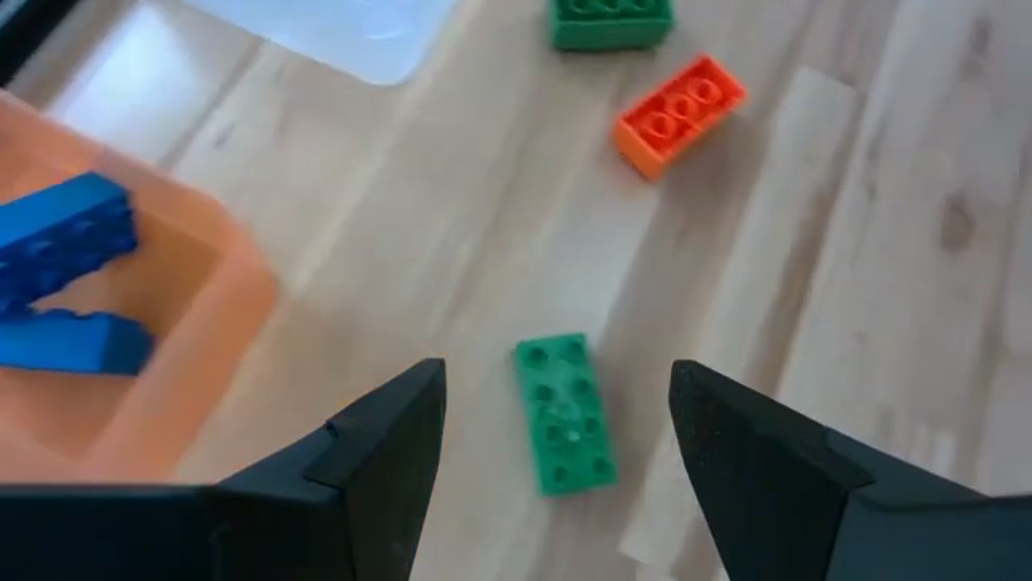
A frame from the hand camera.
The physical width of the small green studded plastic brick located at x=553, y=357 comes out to 3 centimeters.
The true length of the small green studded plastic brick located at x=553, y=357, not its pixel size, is 6 centimeters.
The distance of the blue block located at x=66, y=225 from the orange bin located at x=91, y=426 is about 9 centimeters.
